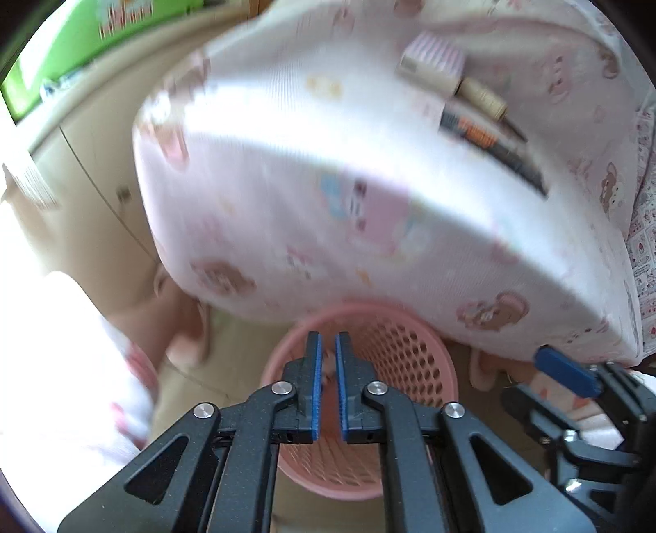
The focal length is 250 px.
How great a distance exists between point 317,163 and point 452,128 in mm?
101

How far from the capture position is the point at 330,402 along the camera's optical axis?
0.442 meters

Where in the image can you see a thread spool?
[482,96]

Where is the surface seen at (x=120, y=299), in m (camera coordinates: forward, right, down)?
(0.347, -0.376, 0.046)

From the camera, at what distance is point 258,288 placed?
0.303m

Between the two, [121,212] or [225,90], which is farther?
[121,212]

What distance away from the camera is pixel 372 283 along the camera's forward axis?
20.2 cm

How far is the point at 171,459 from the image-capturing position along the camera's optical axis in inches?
1.83

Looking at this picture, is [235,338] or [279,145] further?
[235,338]

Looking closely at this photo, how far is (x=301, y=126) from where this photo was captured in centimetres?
10.4

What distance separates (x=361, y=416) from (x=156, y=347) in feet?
0.990

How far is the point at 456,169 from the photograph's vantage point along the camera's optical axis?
111 mm

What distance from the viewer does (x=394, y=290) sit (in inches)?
7.49

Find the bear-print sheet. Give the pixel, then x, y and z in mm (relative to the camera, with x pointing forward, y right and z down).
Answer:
[286,163], at (98, -17, -47)

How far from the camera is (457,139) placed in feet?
0.414

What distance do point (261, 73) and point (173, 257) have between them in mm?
180

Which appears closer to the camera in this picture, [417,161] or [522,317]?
[417,161]

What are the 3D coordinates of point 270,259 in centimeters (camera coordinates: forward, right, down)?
(22.8, -5.1, -1.4)

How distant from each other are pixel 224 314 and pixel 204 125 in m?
0.435

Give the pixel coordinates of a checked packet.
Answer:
(436, 61)

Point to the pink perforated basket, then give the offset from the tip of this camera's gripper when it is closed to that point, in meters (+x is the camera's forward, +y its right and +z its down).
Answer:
[414,352], offset (0.203, 0.127, 0.077)
